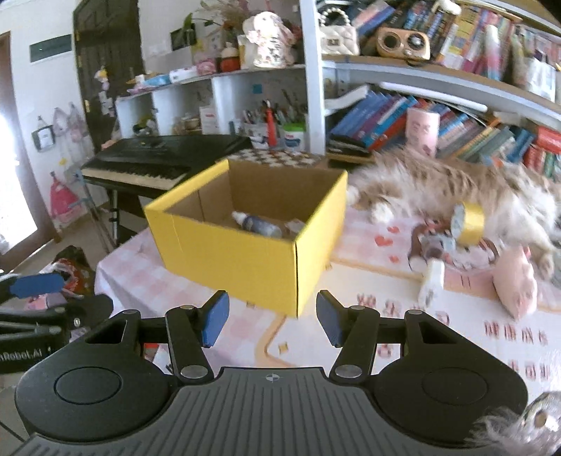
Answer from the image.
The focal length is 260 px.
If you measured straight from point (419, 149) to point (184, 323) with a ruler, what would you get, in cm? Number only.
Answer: 66.8
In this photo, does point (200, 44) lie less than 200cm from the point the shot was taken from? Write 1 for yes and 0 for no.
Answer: 1
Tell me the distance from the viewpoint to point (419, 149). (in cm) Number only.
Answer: 55.8
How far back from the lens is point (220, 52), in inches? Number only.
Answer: 30.2
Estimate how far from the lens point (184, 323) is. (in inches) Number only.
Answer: 3.1
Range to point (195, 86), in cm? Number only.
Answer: 114.3
